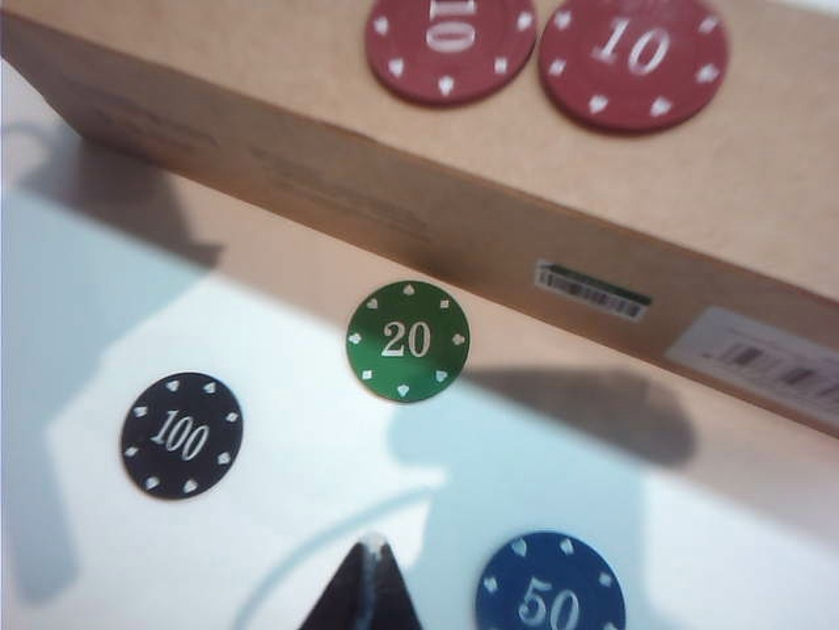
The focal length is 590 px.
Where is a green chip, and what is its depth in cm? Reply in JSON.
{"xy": [409, 328], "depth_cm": 18.5}
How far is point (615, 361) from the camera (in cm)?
17.5
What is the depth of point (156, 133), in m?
0.186
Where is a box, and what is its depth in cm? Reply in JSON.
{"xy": [677, 246], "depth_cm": 11.5}
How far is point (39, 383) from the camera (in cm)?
19.6
